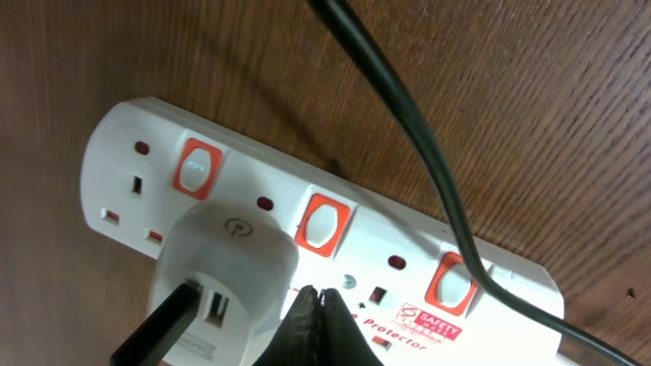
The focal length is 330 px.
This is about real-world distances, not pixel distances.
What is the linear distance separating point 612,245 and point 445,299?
71 millimetres

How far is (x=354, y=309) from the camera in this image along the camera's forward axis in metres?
0.134

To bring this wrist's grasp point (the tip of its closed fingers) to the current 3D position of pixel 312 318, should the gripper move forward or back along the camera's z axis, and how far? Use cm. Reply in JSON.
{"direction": "back", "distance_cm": 2.2}

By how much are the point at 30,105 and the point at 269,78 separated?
0.439 ft

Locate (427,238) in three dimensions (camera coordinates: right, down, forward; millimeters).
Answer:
(39, 21, 122)

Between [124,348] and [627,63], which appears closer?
[124,348]

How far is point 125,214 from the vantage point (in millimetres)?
143

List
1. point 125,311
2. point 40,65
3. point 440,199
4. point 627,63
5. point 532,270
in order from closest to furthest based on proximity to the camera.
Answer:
point 440,199, point 627,63, point 532,270, point 40,65, point 125,311

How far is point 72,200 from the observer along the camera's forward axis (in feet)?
0.612

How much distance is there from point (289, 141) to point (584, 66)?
10.9 cm

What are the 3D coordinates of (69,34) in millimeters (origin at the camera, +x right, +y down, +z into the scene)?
(-115, -68, 149)

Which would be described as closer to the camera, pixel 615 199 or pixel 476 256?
pixel 476 256

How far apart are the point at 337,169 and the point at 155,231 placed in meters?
0.084

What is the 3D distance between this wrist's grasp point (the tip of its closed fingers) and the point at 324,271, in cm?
3.5

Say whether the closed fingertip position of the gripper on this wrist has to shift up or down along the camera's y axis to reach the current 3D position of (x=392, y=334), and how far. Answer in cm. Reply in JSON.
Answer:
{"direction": "down", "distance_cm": 2.8}

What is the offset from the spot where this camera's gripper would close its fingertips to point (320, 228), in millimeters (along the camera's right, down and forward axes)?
(0, -17, 31)

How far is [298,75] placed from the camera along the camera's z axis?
0.132 m

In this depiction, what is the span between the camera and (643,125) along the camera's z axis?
0.112m

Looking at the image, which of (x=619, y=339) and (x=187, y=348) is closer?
(x=187, y=348)

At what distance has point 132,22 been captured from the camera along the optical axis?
14.0 centimetres

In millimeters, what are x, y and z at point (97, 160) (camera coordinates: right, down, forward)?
(-94, -9, 136)

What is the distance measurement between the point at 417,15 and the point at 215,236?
0.102m

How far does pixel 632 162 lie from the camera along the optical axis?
0.382 ft

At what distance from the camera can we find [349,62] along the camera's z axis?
126 millimetres

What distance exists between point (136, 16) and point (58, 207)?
0.413 ft

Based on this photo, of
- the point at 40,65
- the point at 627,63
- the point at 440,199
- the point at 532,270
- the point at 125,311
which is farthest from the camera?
the point at 125,311

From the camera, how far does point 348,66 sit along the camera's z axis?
0.127 metres
